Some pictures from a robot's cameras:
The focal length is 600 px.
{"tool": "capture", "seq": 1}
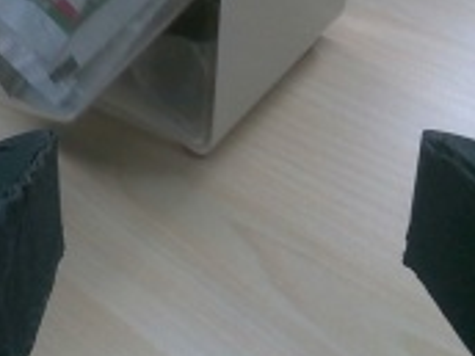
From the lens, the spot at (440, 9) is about 423 mm away.
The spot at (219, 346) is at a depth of 239 mm.
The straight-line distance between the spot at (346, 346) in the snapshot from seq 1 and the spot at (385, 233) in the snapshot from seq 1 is 62 mm.
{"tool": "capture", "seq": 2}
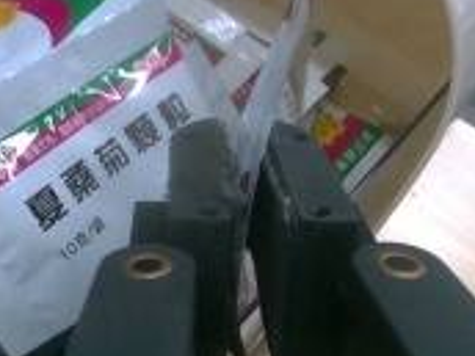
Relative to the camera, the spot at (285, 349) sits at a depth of 82 mm.
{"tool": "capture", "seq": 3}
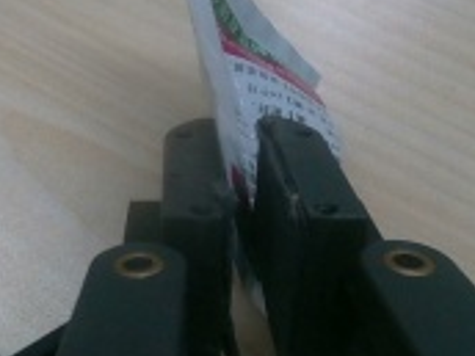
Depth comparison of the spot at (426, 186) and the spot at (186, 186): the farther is the spot at (426, 186).
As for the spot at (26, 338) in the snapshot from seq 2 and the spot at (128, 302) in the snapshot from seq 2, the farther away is the spot at (26, 338) in the snapshot from seq 2.
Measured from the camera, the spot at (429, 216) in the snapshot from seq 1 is 98 mm away.
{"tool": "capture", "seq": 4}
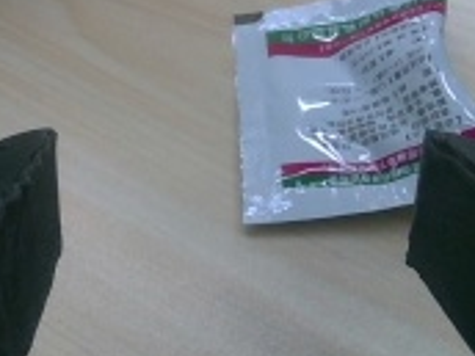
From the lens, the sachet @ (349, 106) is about 178 mm away.
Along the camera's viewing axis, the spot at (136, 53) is 198 mm out.
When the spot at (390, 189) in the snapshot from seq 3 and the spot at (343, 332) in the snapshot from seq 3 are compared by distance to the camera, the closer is the spot at (343, 332) in the snapshot from seq 3.
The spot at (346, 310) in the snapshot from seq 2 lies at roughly 76 mm from the camera.
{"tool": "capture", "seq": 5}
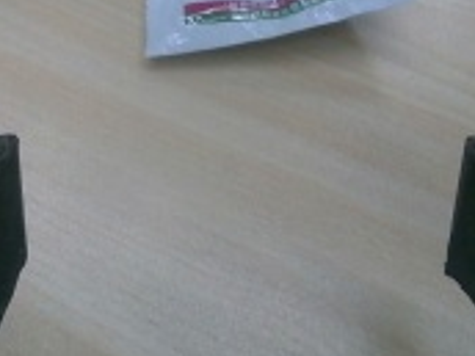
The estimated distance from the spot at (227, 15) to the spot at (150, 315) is 82 mm.
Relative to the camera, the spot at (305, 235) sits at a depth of 137 mm.
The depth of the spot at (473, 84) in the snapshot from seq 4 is 189 mm.
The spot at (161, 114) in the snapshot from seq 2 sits 130 mm from the camera.
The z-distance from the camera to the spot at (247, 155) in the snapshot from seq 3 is 95 mm.
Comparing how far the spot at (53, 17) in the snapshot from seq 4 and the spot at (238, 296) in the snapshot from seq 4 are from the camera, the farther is the spot at (53, 17) in the snapshot from seq 4.
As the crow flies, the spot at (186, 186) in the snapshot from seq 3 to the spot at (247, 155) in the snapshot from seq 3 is 14 mm.
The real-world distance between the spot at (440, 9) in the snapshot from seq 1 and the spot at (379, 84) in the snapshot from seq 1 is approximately 106 mm.
